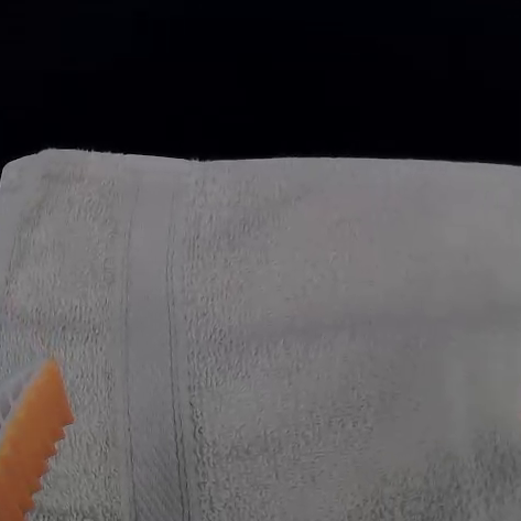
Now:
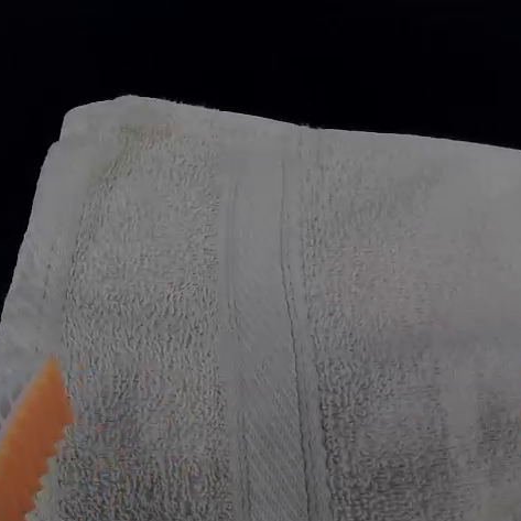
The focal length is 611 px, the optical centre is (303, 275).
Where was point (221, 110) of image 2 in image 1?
[125, 154]
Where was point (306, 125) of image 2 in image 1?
[196, 159]
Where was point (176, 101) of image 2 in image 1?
[88, 150]
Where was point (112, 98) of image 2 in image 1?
[37, 152]
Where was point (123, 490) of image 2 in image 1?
hidden
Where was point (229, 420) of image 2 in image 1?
[117, 399]
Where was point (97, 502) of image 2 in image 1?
hidden
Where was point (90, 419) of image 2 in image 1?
hidden
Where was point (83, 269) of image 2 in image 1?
[13, 288]
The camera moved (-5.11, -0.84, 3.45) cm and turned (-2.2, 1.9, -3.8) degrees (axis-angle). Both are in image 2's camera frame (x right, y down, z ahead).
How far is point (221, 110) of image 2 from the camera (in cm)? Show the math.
Same point in image 1: (125, 154)
Lens distortion: too large to triangulate
Depth by eye ≈ 20.3 cm
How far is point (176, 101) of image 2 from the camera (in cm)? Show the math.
Same point in image 1: (88, 150)
Lens distortion: too large to triangulate
Depth by eye ≈ 20.1 cm
